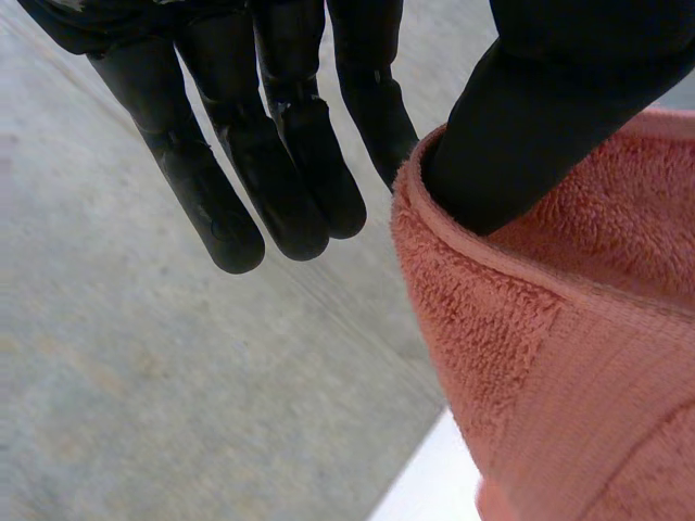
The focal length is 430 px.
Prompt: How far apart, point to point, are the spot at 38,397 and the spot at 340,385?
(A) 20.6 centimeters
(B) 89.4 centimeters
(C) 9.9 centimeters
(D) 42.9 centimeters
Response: D

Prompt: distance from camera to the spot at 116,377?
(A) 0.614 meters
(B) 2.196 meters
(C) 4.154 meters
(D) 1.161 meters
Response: A

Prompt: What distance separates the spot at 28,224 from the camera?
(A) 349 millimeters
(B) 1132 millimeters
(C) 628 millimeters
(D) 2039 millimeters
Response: C

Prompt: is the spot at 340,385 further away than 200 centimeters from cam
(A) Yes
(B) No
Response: B

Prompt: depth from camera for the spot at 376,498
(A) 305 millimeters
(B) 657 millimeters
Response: B

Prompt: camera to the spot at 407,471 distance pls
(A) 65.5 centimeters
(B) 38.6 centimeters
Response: A

